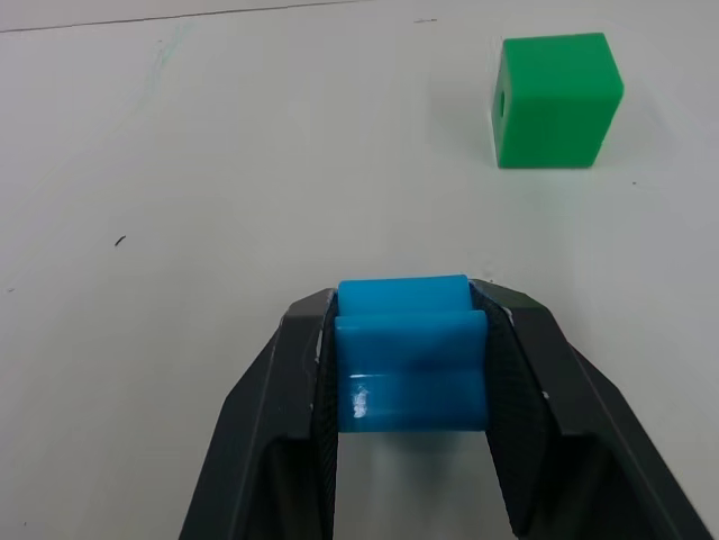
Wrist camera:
How far from the camera would you say point <500, 315> is? (Unit: cm) Digits only. Answer: 7.3
Could you figure out which of point <591, 84> and the blue block seen at <412, 354> is farther away? Answer: point <591, 84>
camera to point <475, 350> distance pls
(Unit: cm) Digits only. Answer: 7.8
Please determine whether point <543, 263> is closer to the camera than point <345, 350>. True or false? Answer: false
Range to point <464, 217>? (Unit: cm) Digits only. Answer: 13.1
Find the depth of point <501, 236>. (Unit: cm) Digits only. Answer: 12.5
Estimate, in the real 3D scene, the distance from point <500, 315> to the blue block seen at <412, 354>. (Unit: cm) Digits only. Answer: 1.7
